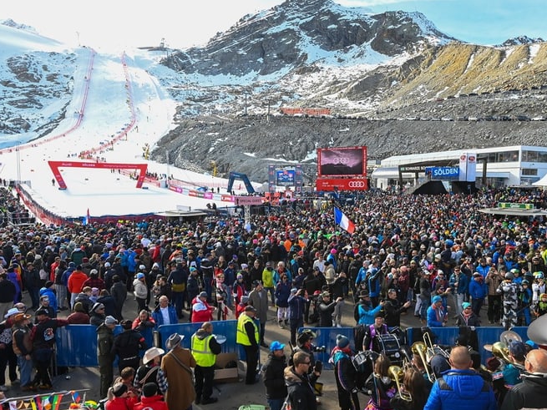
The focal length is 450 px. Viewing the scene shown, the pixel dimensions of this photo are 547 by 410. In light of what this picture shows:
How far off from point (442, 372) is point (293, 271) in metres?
7.94

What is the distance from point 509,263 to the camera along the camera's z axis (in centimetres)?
1060

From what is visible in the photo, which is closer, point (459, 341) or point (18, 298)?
point (459, 341)

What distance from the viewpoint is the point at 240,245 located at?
45.3 feet

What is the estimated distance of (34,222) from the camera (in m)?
26.7

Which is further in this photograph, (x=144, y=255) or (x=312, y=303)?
(x=144, y=255)

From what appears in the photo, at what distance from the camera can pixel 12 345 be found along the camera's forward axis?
273 inches

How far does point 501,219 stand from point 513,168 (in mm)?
28354

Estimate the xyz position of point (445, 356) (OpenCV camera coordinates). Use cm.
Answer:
(166, 145, 419)

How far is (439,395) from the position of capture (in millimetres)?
3251

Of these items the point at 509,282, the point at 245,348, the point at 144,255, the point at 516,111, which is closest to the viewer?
the point at 245,348

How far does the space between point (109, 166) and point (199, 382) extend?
1773 inches

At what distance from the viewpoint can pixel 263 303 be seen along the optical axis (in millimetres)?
8388

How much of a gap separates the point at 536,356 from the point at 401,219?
1788 centimetres

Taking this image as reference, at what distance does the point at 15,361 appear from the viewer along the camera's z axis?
7167 mm

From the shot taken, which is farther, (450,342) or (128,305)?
(128,305)

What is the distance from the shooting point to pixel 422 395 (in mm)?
3665

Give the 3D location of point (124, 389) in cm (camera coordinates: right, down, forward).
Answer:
(-149, 185, 461)

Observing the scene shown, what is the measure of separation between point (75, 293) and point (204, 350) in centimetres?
509

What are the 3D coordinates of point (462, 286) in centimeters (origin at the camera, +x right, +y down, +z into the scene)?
(423, 183, 977)

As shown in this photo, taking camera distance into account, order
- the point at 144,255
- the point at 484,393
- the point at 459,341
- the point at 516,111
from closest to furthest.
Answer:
the point at 484,393 < the point at 459,341 < the point at 144,255 < the point at 516,111

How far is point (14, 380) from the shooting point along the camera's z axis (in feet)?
23.5

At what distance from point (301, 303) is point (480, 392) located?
515 cm
